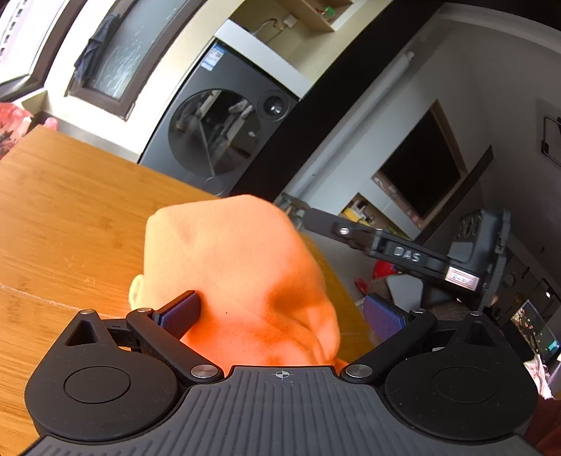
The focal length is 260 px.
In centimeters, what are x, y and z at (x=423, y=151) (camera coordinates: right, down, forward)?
(187.7, -105.0, 291.3)

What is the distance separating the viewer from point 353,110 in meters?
2.135

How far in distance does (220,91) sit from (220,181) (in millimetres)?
587

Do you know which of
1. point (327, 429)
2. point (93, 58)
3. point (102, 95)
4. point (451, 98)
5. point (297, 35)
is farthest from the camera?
point (451, 98)

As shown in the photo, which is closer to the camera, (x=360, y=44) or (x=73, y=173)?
(x=73, y=173)

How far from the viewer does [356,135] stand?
2.398 m

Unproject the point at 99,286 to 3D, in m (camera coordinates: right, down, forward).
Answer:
(-0.152, 0.045, 0.176)

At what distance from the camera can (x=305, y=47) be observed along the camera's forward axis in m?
1.784

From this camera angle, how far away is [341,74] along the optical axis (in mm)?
1481

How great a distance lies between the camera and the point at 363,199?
3.064 m

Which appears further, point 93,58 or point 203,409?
point 93,58

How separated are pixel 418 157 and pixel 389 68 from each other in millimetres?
1457

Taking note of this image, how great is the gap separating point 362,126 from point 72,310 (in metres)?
2.662

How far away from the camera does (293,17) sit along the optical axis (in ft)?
5.441

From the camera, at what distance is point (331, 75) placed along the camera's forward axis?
1.466 meters

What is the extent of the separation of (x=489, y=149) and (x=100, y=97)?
5366 millimetres

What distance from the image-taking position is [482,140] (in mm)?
3139

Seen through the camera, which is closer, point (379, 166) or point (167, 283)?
point (167, 283)

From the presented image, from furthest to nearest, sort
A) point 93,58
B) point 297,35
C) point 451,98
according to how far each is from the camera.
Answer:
point 451,98 > point 297,35 > point 93,58

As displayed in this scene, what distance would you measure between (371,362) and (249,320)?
0.271 ft

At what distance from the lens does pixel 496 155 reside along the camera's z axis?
340.7cm

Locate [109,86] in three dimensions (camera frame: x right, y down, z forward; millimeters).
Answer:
(-958, -817, 1057)

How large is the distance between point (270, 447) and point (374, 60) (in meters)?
2.013
